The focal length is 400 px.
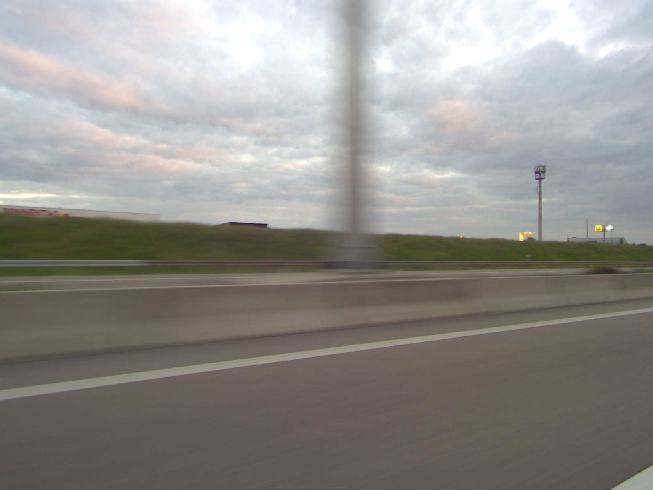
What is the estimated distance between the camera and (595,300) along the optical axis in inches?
477

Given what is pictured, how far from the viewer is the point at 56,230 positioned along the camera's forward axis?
25.2m

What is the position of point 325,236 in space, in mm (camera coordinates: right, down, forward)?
(-153, -777, 37282)

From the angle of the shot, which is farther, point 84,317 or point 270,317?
point 270,317

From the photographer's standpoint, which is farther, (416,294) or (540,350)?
(416,294)

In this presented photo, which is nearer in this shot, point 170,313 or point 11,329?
point 11,329

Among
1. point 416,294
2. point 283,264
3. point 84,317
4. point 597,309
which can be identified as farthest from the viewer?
point 283,264

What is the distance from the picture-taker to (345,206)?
28.3 feet

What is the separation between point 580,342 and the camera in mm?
7067

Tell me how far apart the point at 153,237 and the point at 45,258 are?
6.71 m

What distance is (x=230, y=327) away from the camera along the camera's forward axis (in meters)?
6.24

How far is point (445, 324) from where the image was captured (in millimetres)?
8244

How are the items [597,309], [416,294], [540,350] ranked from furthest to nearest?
[597,309] > [416,294] > [540,350]

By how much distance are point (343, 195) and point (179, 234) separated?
2321 cm

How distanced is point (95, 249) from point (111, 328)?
75.5 ft

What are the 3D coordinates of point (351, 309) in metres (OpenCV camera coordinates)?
(0.46, 1.15, 7.49)

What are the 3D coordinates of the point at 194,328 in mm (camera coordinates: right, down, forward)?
(-1977, 1188, 5914)

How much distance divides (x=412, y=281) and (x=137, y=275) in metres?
18.4

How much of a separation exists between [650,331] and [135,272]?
79.3 ft

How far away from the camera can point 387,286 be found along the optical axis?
8.06 m

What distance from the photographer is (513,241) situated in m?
54.1

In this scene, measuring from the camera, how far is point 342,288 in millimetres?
7452

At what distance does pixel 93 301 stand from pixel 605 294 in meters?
13.8
